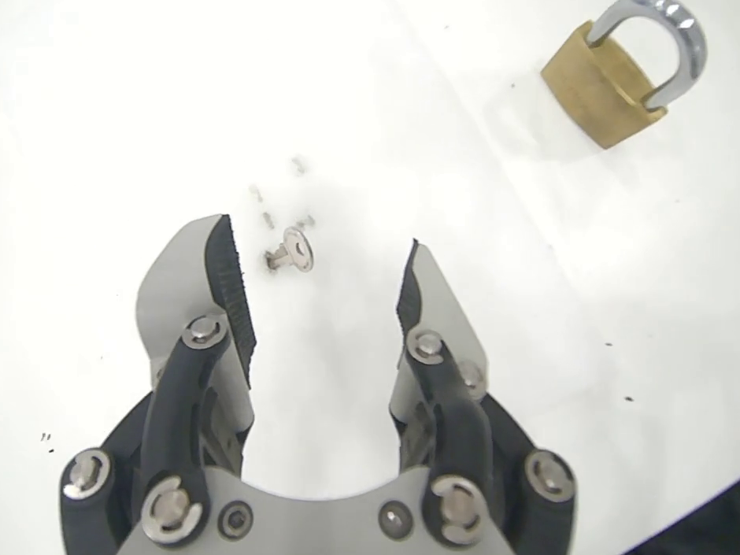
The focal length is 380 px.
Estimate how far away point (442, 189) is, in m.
0.166
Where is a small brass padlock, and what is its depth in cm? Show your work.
Location: (592, 76)
Opposite edges: (587, 22), (668, 102)
Span in the image = √((668 − 587)² + (102 − 22)²) = 114 px
Physical span ≈ 4.0 cm
Distance from the camera = focal length × physical span / span in the image = 380 × 4.0 / 114 = 13.3 cm
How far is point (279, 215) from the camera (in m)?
0.174
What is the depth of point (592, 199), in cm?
16.0
